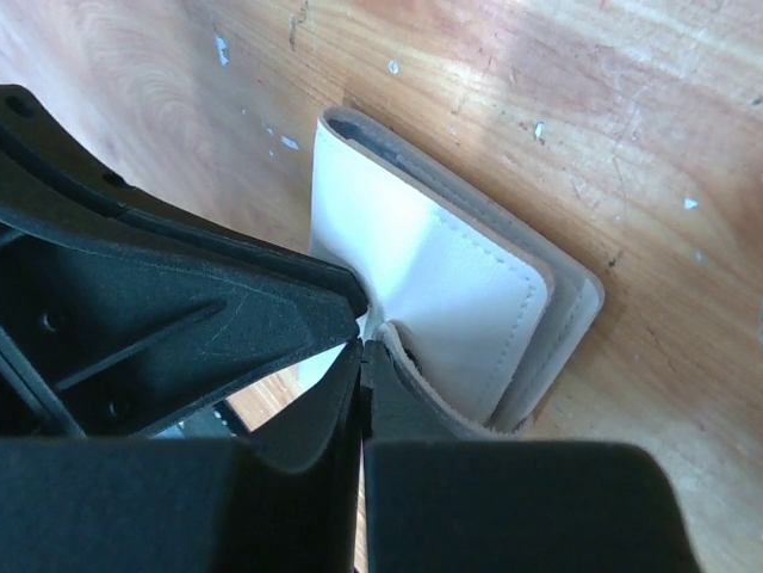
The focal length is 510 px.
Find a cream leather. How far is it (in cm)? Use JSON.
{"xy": [487, 301], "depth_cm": 10.8}
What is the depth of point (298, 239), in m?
0.179
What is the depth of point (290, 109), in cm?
15.3
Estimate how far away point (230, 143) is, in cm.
19.0
